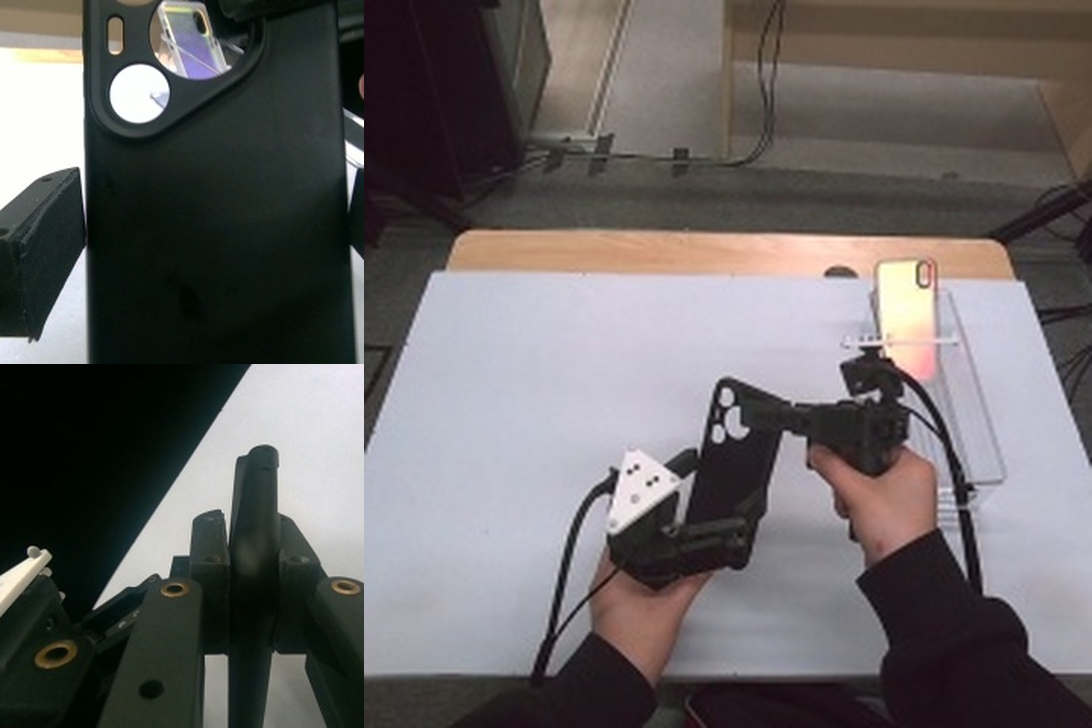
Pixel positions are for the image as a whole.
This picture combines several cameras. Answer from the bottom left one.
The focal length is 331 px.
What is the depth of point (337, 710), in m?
0.065
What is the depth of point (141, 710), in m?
0.046
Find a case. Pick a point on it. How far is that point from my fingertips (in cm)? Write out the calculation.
Where the fingertips would meet: pixel (242, 565), depth ≈ 11.2 cm
Case: pixel (254, 561), depth ≈ 8.2 cm
Ahead = object depth − fingertip depth = 8.2 − 11.2 = -3.0 cm
Right of the fingertips ≈ 0.1 cm
Down from the fingertips ≈ -0.3 cm
Distance = √(ahead² + right² + down²) = √((-3.0)² + 0.1² + (-0.3)²) = 3.0 cm
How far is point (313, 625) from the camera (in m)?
0.076
